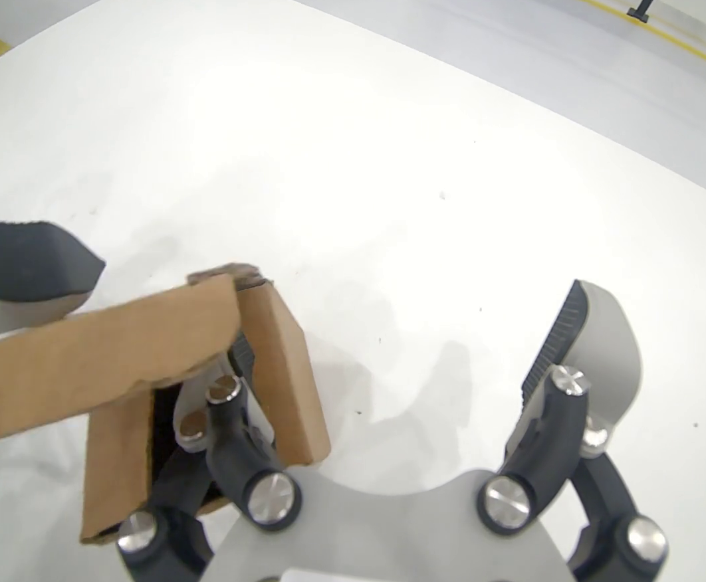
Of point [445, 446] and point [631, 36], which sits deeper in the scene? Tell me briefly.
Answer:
Between point [445, 446] and point [631, 36], the greater distance from the camera belongs to point [631, 36].
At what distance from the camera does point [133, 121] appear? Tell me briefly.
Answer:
Point [133, 121] appears at a camera distance of 0.286 m.
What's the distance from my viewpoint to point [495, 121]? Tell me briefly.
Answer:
Relative to the camera, point [495, 121] sits at a depth of 0.305 m.
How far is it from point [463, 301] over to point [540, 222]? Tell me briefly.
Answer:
Straight-line distance, point [463, 301] to point [540, 222]: 0.107 m.
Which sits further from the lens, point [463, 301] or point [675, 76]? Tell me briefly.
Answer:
Ranking point [675, 76] and point [463, 301] by depth, the farther comes out as point [675, 76].
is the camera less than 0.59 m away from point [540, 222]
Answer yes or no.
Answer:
yes
